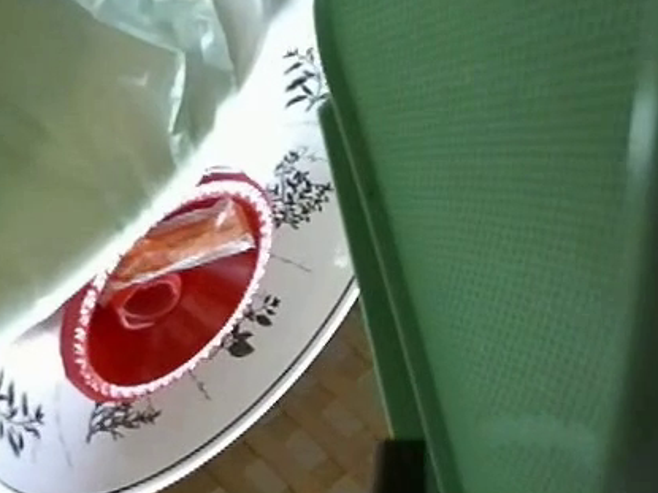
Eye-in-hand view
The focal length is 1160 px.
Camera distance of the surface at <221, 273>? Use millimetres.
about 680 mm

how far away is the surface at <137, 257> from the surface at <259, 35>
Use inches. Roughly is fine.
about 14 in

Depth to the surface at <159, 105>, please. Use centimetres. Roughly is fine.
about 30 cm

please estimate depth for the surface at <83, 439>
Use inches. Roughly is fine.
about 28 in

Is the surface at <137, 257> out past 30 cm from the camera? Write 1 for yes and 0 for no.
1

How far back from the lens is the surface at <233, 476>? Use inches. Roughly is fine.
about 43 in

